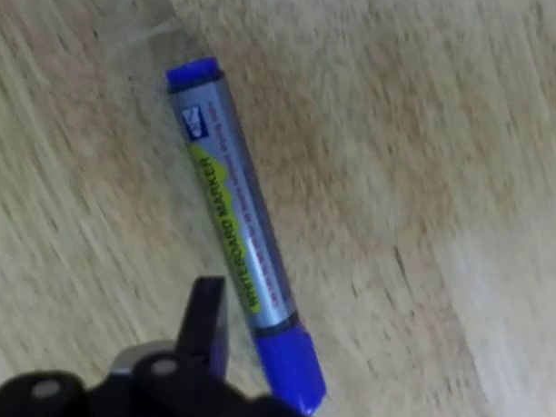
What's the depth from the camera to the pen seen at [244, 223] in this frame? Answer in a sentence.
From where the picture was taken, the pen seen at [244, 223] is about 215 mm away.

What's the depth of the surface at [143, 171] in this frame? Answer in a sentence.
From where the picture was taken, the surface at [143, 171] is about 231 mm away.

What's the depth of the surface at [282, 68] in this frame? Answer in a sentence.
From where the picture was taken, the surface at [282, 68] is about 220 mm away.

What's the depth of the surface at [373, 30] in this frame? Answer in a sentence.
From where the picture was taken, the surface at [373, 30] is about 216 mm away.

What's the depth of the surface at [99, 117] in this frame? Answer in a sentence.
From where the picture was taken, the surface at [99, 117] is about 226 mm away.

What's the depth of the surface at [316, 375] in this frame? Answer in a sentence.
From where the picture was taken, the surface at [316, 375] is about 234 mm away.

